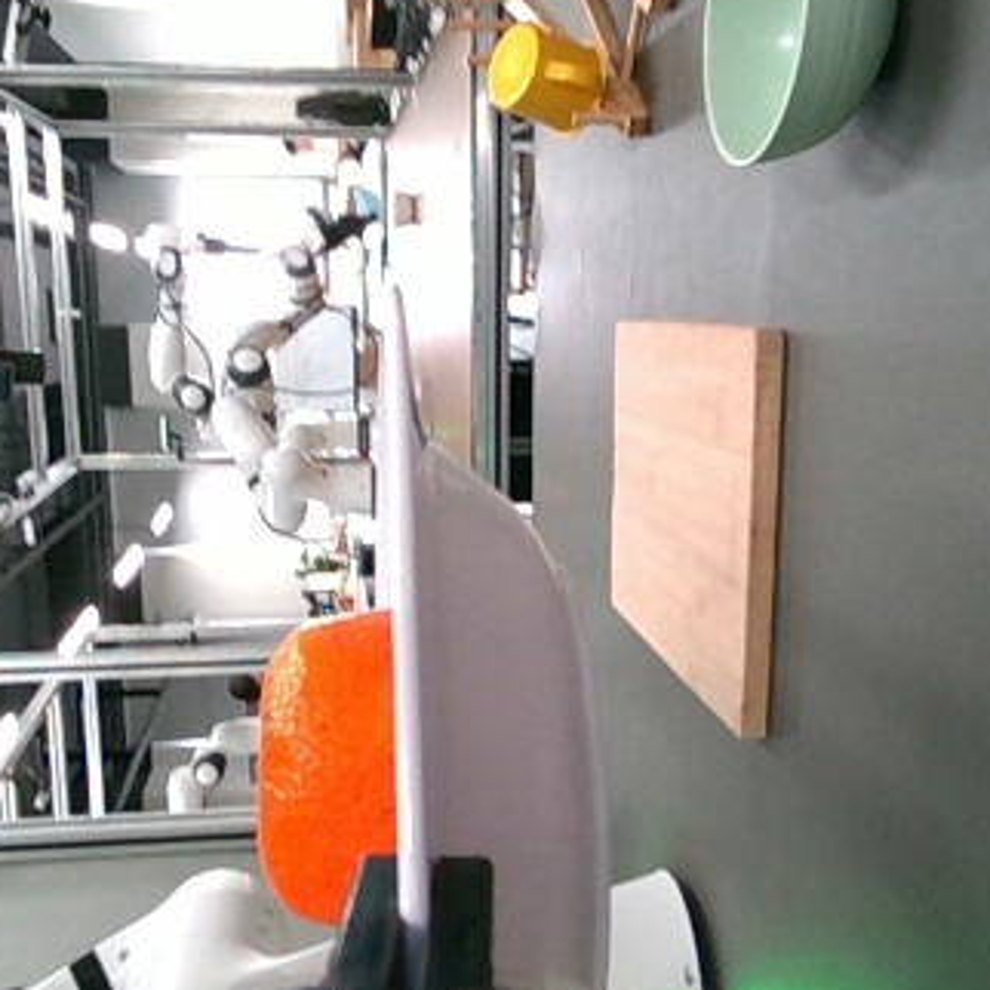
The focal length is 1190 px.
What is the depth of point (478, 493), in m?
0.20
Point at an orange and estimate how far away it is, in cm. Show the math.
Position in the image: (321, 767)
Edge pixels: (325, 619), (325, 923)
Apparent span = 923 − 619 = 304 px
Actual span ≈ 5.5 cm
Distance = focal length × actual span ÷ apparent span = 1190 × 5.5 ÷ 304 = 21.5 cm
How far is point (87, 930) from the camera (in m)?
1.32
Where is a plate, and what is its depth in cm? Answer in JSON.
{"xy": [502, 582], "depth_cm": 19.2}
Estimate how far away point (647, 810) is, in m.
0.97
